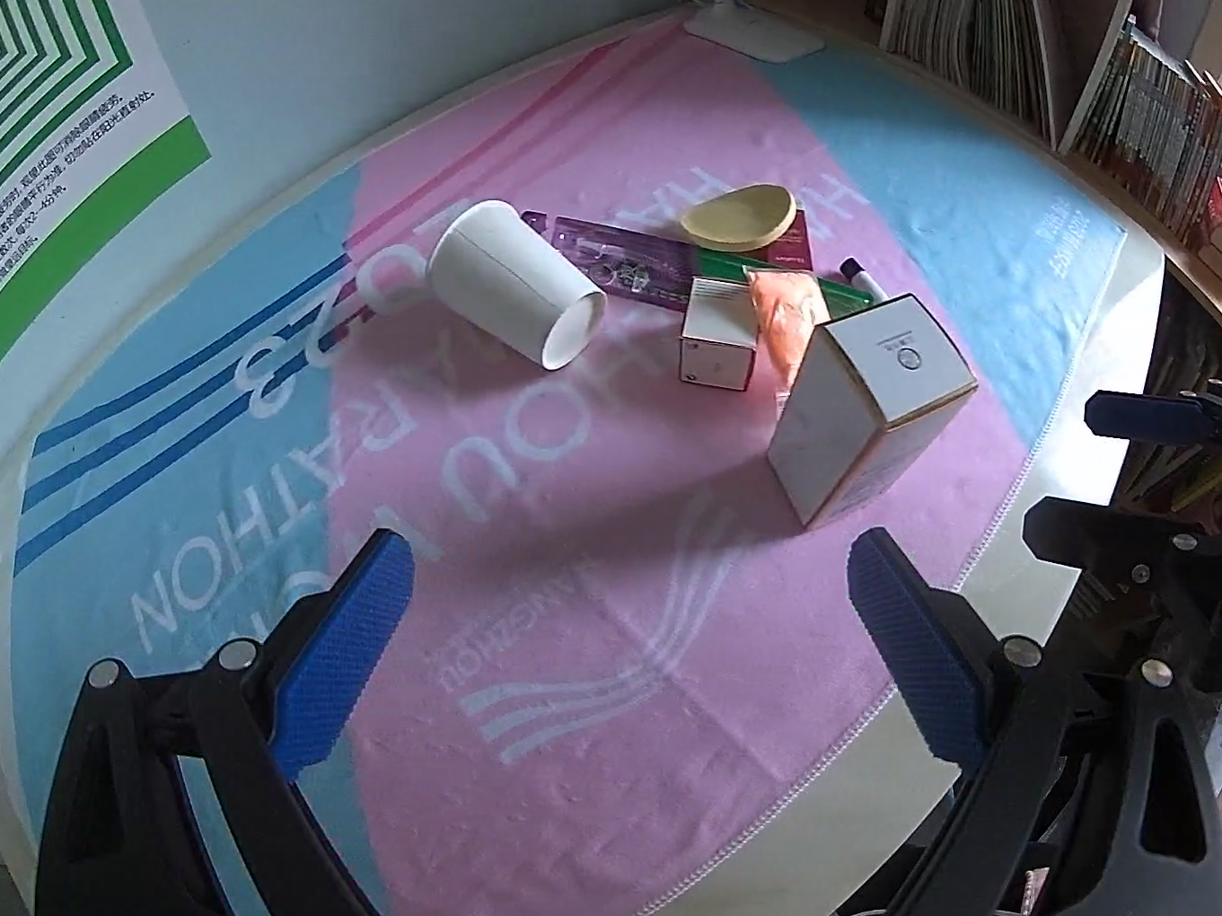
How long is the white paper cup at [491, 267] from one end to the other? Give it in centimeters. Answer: 10.2
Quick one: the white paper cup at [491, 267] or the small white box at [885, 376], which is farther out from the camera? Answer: white paper cup
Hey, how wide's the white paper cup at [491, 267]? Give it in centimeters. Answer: 5.8
